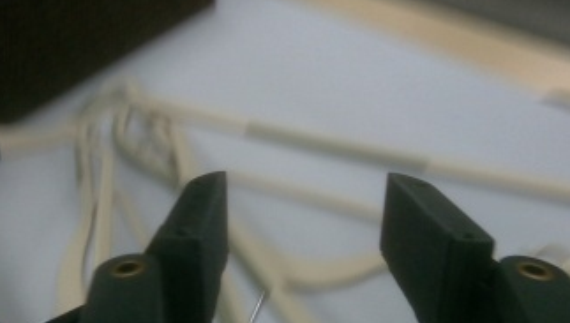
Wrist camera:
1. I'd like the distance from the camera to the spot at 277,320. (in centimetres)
22.9 centimetres
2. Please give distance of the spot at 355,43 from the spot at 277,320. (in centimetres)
29.6 centimetres
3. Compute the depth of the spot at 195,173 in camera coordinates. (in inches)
12.4 inches
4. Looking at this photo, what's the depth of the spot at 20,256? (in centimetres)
28.1 centimetres
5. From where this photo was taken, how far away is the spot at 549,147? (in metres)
0.292 metres
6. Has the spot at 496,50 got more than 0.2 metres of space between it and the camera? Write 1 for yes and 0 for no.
1
